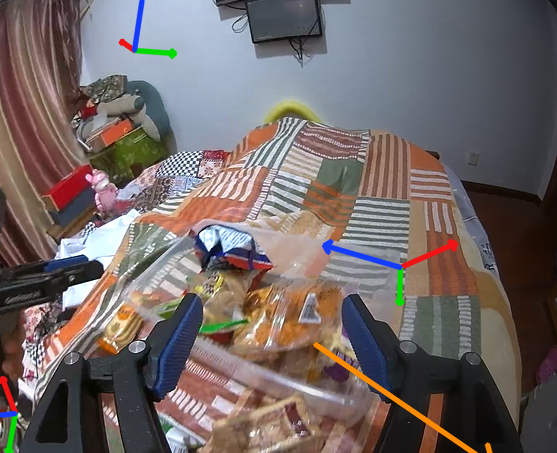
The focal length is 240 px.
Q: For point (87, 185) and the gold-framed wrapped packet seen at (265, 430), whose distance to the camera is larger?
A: Of point (87, 185) and the gold-framed wrapped packet seen at (265, 430), the one sitting further away is point (87, 185).
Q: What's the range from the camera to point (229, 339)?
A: The picture puts point (229, 339) at a depth of 18.9 cm.
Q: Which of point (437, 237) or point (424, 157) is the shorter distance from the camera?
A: Weighing point (437, 237) against point (424, 157) for camera distance, the nearer is point (437, 237).
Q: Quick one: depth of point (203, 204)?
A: From the lens, point (203, 204) is about 51.8 cm away.
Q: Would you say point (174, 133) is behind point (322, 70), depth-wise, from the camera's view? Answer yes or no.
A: Yes.
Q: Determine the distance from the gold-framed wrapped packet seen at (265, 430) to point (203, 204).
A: The direct distance between the gold-framed wrapped packet seen at (265, 430) and point (203, 204) works out to 46.7 cm.
